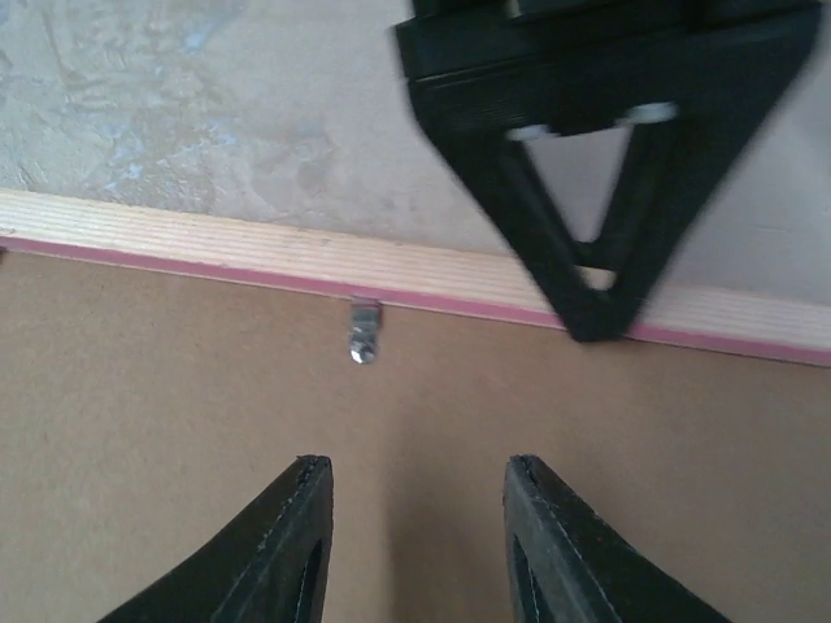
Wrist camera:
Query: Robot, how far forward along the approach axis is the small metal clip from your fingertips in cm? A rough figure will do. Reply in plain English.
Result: I'd say 6 cm.
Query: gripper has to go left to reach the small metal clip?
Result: yep
